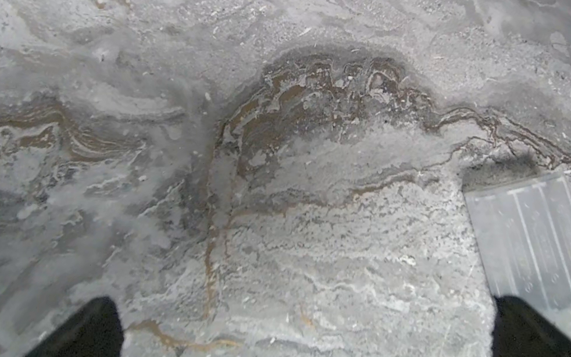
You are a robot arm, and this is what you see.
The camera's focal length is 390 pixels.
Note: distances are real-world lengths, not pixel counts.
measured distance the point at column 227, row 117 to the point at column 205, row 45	3.7 cm.
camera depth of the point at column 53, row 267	17.2 cm.
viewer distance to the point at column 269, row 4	19.7 cm.
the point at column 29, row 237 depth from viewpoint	17.1 cm.
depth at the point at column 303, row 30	19.9 cm.
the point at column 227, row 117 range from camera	18.8 cm.
